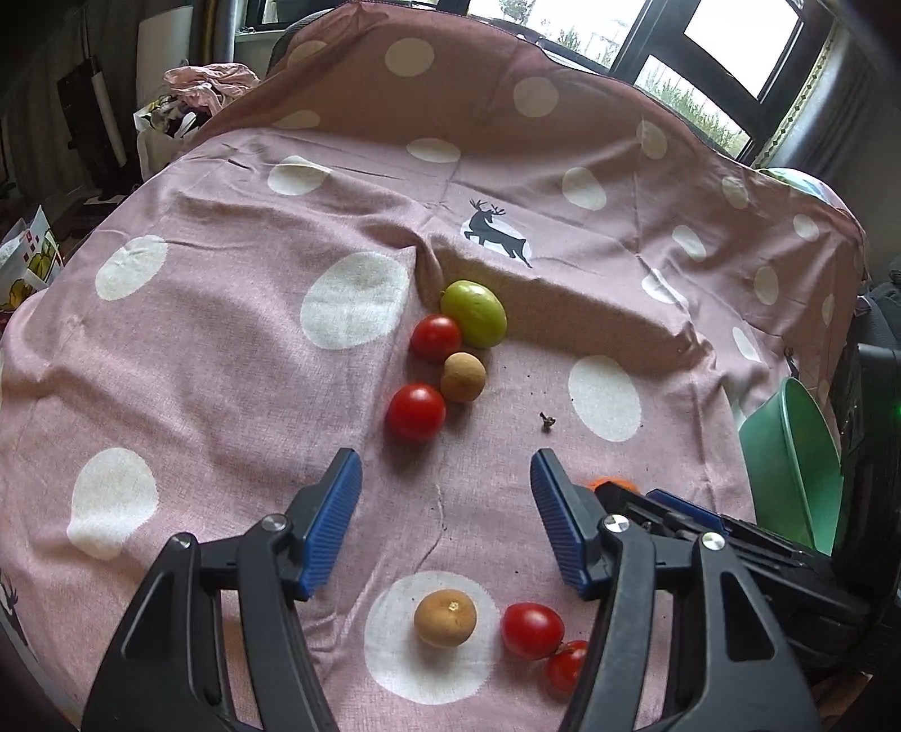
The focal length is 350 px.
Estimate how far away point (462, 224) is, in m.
0.29
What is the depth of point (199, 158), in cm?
25.1
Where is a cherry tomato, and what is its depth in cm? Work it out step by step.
Position in the image: (436, 337)
Endpoints: (419, 356), (454, 321)
Size in pixels = √((454 - 419)² + (356 - 321)²) = 49 px
Actual size ≈ 2.9 cm
Distance = focal length · actual size / size in pixels = 350 · 2.9 / 49 = 20.7 cm
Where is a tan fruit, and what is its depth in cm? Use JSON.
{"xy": [445, 614], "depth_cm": 11.1}
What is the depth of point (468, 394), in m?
0.19
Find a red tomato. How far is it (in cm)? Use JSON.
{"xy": [533, 631], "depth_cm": 11.3}
